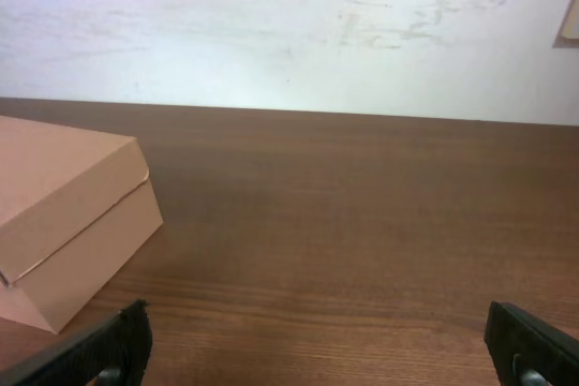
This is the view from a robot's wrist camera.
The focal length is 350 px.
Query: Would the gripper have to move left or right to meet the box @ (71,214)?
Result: left
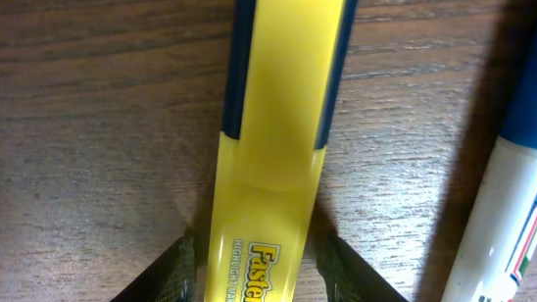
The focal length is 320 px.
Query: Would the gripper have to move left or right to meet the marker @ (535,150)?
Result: right
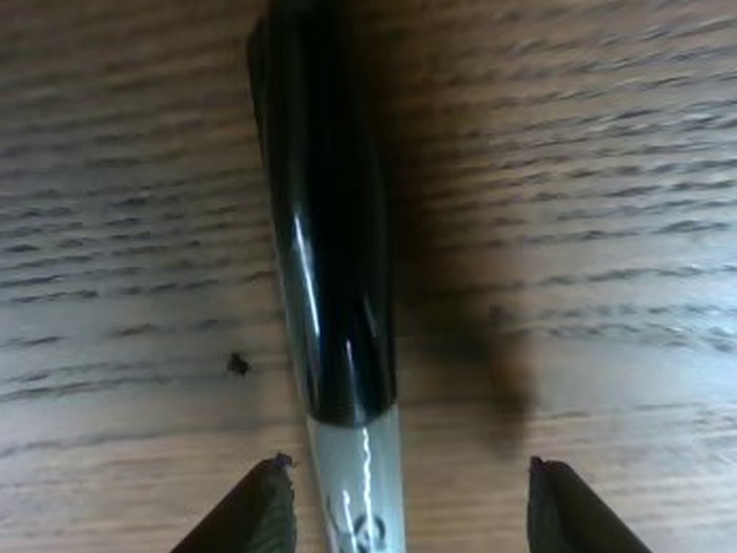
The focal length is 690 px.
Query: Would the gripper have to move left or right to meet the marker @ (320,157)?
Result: left
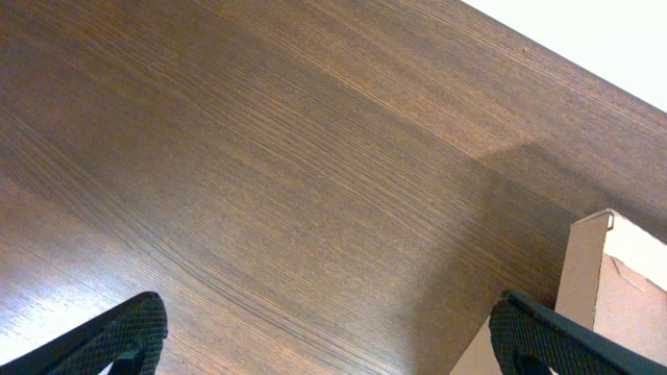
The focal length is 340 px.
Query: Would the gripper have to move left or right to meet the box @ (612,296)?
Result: right
